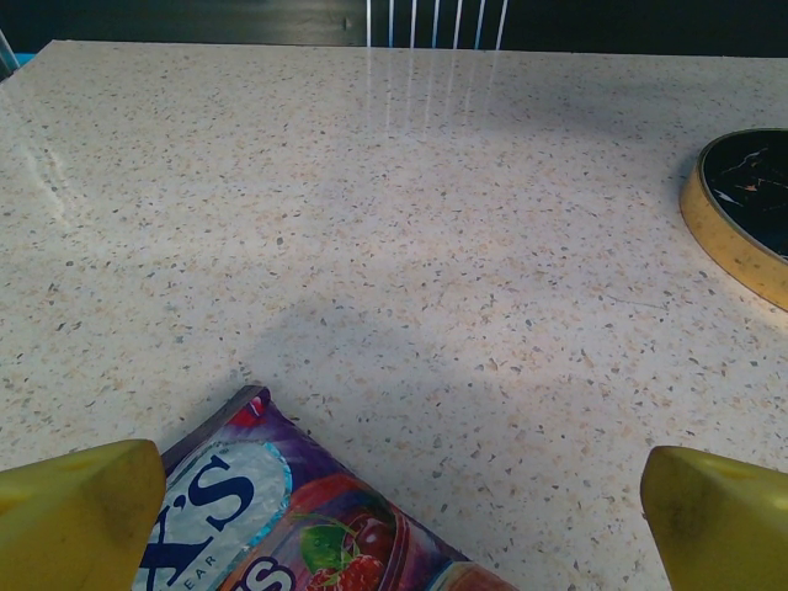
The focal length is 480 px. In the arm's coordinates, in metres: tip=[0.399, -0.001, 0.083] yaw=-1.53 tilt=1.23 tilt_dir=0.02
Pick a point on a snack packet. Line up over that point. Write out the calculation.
Snack packet: at (309, 530)
Spot straight below the gripper: (392, 542)
Error right in the image ≈ -0.022 m
Error up in the image ≈ 0.001 m
Image right, in the arm's axes = (cos(yaw), sin(yaw)) = (cos(-1.53), sin(-1.53)) = (0.041, -0.999)
Image up, in the arm's axes = (-sin(yaw), cos(yaw)) = (0.999, 0.041)
Move = error right × image right + error up × image up = -0.022 × (0.041, -0.999) + 0.001 × (0.999, 0.041) = (0.000, 0.022) m
New position = tip + move = (0.399, -0.001) + (0.000, 0.022) = (0.399, 0.021) m
Distance to move = √(0.000² + 0.022²) = 0.022 m
Lined up before the move (within 0.02 m)? 0.022 ≥ 0.02, so no
